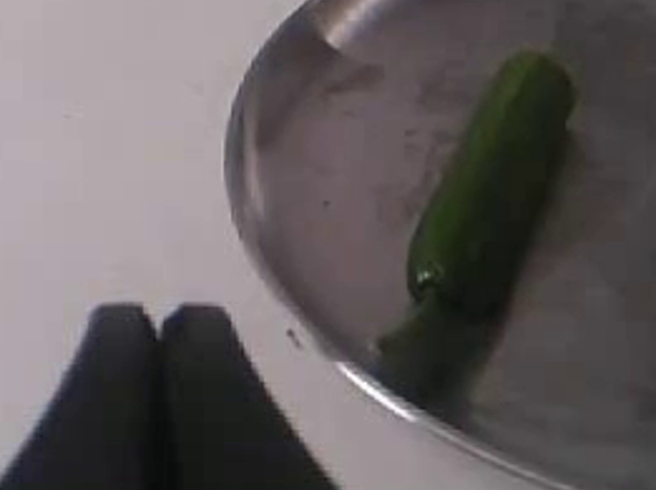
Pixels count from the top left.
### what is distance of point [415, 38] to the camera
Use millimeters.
423 millimeters.

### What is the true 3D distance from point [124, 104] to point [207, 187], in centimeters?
About 5.4 centimeters apart.

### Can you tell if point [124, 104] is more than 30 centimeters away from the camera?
yes

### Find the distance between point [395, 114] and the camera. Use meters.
0.394 meters or so.

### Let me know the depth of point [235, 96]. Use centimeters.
Around 39.1 centimeters.

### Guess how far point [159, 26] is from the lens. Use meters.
Roughly 0.440 meters from the viewpoint.

